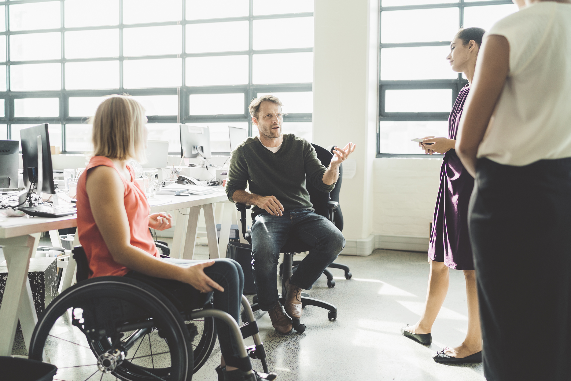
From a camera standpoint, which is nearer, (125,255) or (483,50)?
(483,50)

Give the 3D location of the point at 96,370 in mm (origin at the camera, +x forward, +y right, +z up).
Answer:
(1740, -809, -771)

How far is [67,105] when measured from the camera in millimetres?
5410

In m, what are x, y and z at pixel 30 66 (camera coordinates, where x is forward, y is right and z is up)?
(5.53, -3.47, 1.68)

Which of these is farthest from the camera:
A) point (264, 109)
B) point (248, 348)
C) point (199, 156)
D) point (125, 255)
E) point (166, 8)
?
point (166, 8)

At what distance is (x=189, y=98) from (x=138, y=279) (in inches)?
162

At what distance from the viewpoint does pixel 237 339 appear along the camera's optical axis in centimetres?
123

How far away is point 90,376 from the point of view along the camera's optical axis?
1708 mm

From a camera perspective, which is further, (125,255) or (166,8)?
(166,8)

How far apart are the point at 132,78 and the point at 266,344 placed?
4274 millimetres

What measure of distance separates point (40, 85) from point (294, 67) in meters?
3.51

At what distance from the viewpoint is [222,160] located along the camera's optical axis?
4234 mm

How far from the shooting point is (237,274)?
1365 mm

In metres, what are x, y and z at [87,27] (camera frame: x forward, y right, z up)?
(5.30, -2.58, 2.12)

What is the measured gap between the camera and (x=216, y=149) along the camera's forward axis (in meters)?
4.91

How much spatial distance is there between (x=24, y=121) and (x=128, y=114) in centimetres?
522

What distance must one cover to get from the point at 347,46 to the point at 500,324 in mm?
3444

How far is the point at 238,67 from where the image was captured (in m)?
4.87

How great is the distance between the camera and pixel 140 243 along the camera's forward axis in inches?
52.8

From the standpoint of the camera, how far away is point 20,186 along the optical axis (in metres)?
2.78

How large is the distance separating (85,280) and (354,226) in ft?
10.3

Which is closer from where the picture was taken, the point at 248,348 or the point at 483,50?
the point at 483,50

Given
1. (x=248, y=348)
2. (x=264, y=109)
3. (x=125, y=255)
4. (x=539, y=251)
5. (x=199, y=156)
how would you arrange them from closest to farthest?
(x=539, y=251) → (x=125, y=255) → (x=248, y=348) → (x=264, y=109) → (x=199, y=156)
